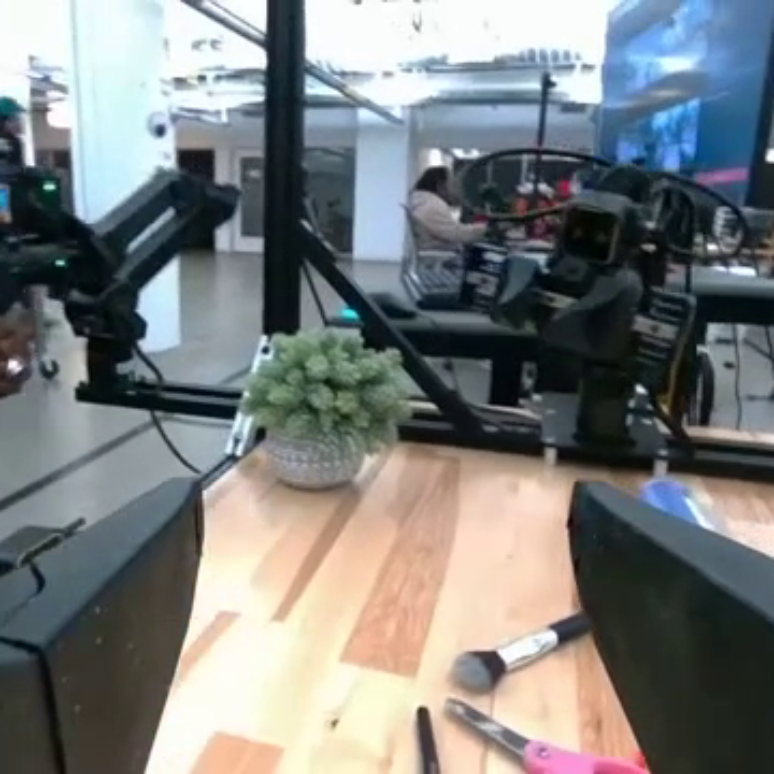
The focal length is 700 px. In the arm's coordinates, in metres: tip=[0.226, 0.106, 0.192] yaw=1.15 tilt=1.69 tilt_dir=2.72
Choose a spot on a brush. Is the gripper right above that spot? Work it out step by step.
Brush: at (482, 665)
Going straight down, the gripper lands: below the image
Error right in the image ≈ 0.085 m
Error up in the image ≈ 0.239 m
Image right, in the arm's axes = (cos(yaw), sin(yaw)) = (cos(1.15), sin(1.15)) = (0.408, 0.913)
Image up, in the arm's axes = (-sin(yaw), cos(yaw)) = (-0.913, 0.408)
Move = error right × image right + error up × image up = 0.085 × (0.408, 0.913) + 0.239 × (-0.913, 0.408) = (-0.184, 0.175) m
Target = tip + move = (0.226, 0.106) + (-0.184, 0.175) = (0.042, 0.281) m
Distance to move = √((-0.184)² + 0.175²) = 0.254 m
Lined up (within 0.02 m)? 0.254 ≥ 0.02, so no
